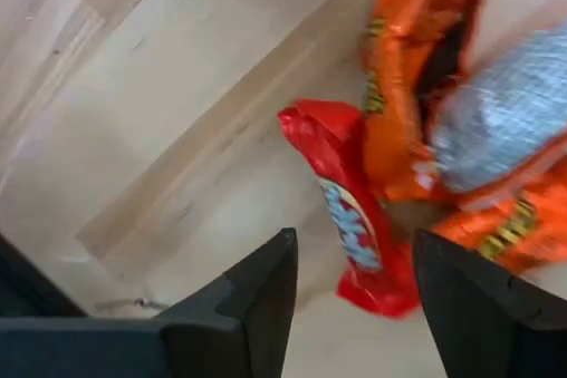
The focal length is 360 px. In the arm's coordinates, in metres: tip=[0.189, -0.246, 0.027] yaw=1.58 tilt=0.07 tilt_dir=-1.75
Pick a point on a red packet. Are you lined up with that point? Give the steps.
Red packet: pixel (347, 217)
Going straight down, the gripper lands at: (356, 224)
Error right in the picture ≈ -0.003 m
Error up in the picture ≈ 0.002 m
Picture right, in the arm's axes = (cos(yaw), sin(yaw)) = (cos(1.58), sin(1.58)) = (-0.009, 1.000)
Picture up, in the arm's axes = (-sin(yaw), cos(yaw)) = (-1.000, -0.009)
Move = error right × picture right + error up × picture up = -0.003 × (-0.009, 1.000) + 0.002 × (-1.000, -0.009) = (-0.002, -0.003) m
Goal = tip + move = (0.189, -0.246) + (-0.002, -0.003) = (0.187, -0.249) m
Distance to move = √((-0.002)² + (-0.003)²) = 0.004 m
Lined up (within 0.02 m)? 0.004 < 0.02, so yes
